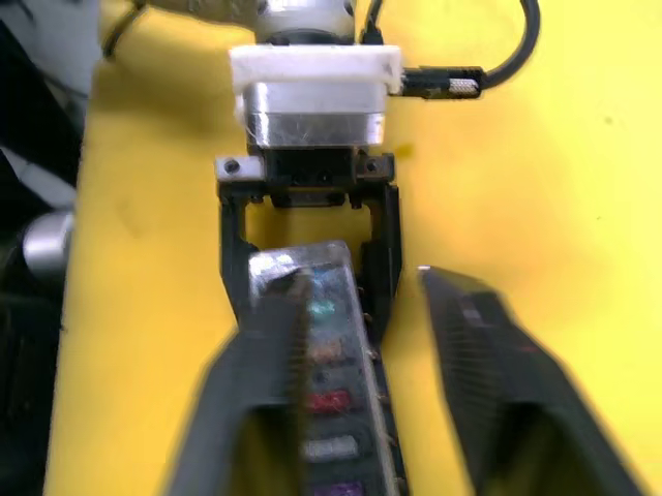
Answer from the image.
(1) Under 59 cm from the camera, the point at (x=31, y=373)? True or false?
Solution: True.
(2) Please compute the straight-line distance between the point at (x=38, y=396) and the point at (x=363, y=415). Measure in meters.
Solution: 0.24
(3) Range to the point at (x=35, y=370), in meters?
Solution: 0.27
